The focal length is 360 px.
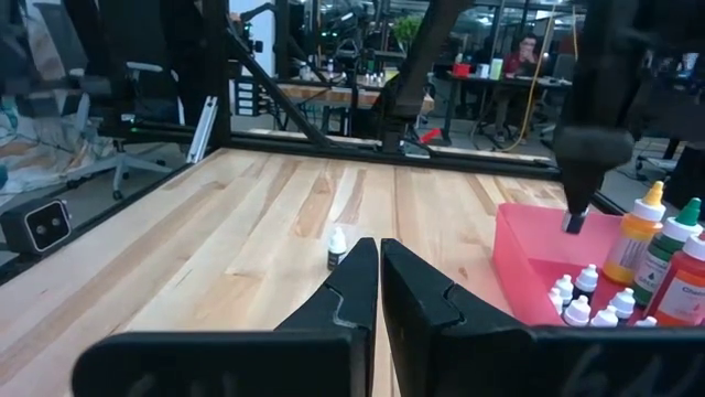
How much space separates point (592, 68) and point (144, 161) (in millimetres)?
2719

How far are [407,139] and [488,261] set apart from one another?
0.388m

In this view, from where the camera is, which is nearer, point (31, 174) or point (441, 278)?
point (441, 278)

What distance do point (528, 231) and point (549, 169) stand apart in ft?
1.283

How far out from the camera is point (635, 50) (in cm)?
29.4

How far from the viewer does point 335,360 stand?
0.034 meters

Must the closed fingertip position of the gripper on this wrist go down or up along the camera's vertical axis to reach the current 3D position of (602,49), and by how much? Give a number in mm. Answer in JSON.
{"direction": "up", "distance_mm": 146}

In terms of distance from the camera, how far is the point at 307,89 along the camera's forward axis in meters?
1.654

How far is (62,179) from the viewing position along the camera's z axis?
235.6 centimetres

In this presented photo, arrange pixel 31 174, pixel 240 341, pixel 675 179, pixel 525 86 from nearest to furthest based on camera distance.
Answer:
pixel 240 341 → pixel 31 174 → pixel 675 179 → pixel 525 86

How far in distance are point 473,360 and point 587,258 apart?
479 millimetres

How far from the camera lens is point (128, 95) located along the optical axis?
84.0 centimetres

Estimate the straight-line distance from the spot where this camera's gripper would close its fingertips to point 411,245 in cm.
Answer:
35.5

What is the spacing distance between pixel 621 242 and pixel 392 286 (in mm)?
425

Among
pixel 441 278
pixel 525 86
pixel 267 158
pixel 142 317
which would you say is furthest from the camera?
pixel 525 86

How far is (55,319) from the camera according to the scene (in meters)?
0.298

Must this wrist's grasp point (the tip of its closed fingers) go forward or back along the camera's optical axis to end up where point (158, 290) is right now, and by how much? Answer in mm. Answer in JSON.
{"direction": "forward", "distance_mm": 232}

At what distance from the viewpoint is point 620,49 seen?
29.7 cm

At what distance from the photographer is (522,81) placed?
3.345m

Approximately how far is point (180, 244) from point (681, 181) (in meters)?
3.555

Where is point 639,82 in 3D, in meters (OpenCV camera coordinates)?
(0.245, -0.099, 0.301)

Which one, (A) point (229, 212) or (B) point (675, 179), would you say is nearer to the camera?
(A) point (229, 212)

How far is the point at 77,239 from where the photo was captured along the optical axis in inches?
16.04

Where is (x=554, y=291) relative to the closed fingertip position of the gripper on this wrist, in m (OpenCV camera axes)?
(0.171, 0.065, 0.209)

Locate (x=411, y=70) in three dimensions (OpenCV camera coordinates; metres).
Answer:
(0.105, -0.225, 0.628)

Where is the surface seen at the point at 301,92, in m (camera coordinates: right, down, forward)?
(-0.231, -0.491, 1.656)
